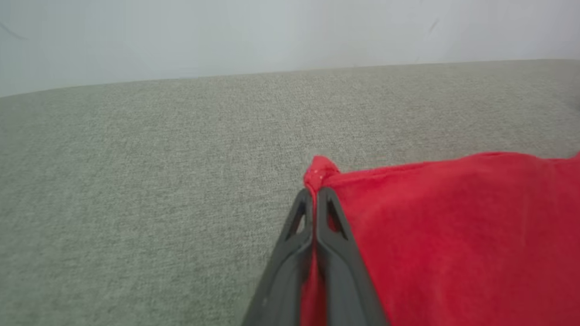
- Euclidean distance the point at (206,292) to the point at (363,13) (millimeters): 421
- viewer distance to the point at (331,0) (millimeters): 391
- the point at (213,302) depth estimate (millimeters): 99
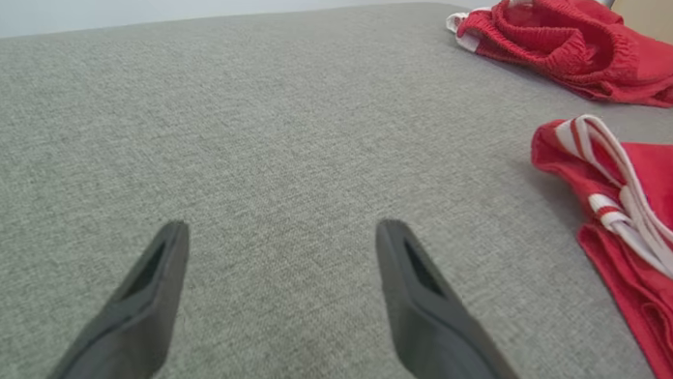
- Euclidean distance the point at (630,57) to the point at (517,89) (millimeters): 68
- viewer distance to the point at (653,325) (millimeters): 172
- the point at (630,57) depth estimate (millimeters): 319
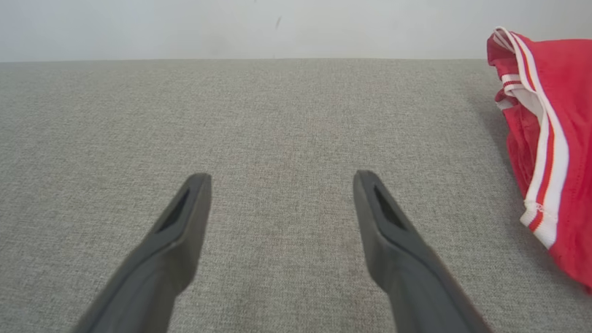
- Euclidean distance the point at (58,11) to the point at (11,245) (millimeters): 526
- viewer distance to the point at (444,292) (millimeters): 69
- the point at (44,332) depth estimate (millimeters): 158
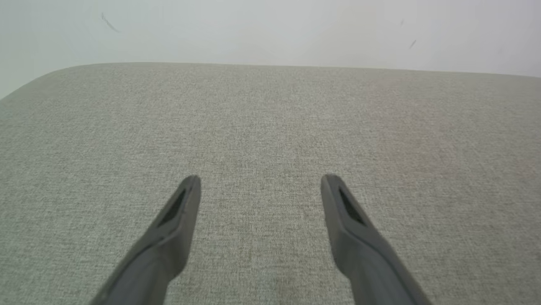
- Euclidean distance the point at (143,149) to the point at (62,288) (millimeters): 114
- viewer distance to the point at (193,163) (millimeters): 219
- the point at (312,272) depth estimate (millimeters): 158
